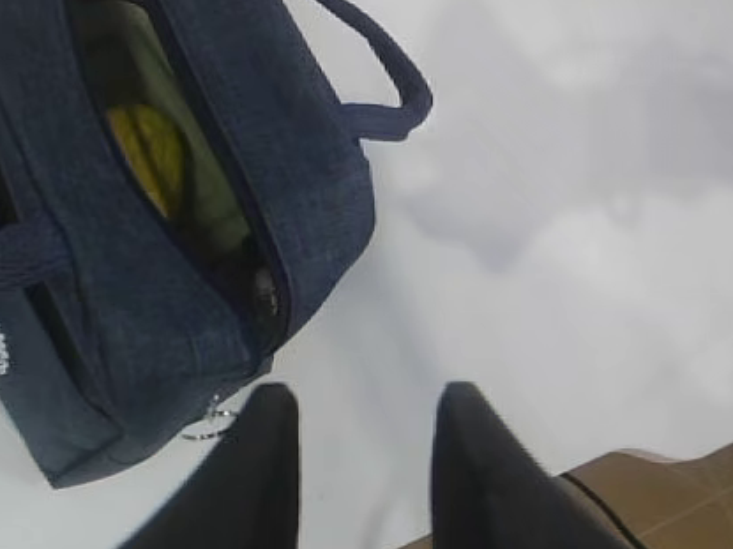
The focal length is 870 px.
- So which is further, the pale green lid at pixel [124, 41] or the spot at [523, 387]?
= spot at [523, 387]
- Which is farther from the spot the photo was taken from, the spot at [490, 22] or the bright yellow lemon at pixel [152, 156]?
= spot at [490, 22]
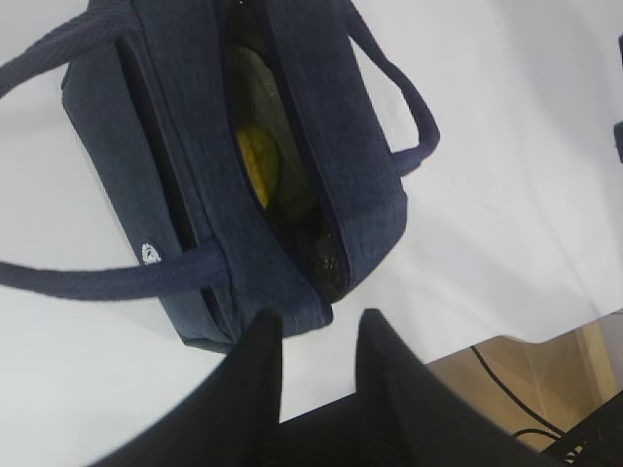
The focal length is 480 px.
- So which is further, the yellow lemon at pixel [255, 163] or the bag at pixel [195, 145]?
= yellow lemon
- Which is farther from the spot the photo was taken from, the spot at [378, 399] or the spot at [303, 17]?
= spot at [303, 17]
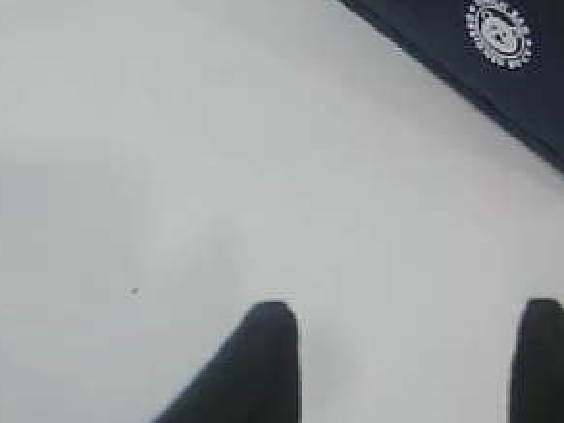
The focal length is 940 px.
- So which is further, the spot at [532, 343] or the spot at [58, 306]?
= spot at [58, 306]
- Which is farther from the spot the photo was taken from, the spot at [355, 260] or the spot at [35, 91]?
= spot at [35, 91]
